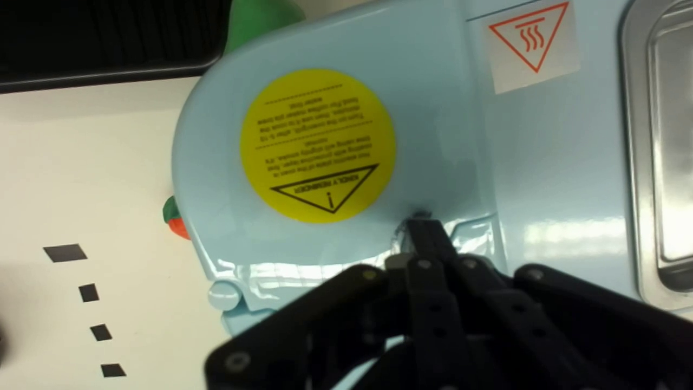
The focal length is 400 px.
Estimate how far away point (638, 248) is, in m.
0.186
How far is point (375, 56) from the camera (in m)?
0.154
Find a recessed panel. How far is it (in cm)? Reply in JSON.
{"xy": [477, 235], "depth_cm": 17.9}
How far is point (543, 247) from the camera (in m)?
0.184
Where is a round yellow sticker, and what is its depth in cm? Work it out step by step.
Location: (319, 146)
Opposite edges: (240, 146), (395, 146)
Apparent size = 395 - 240 = 155 px
Actual size ~ 6.4 cm
Depth = focal length * actual size / apparent size = 400 * 6.4 / 155 = 16.5 cm
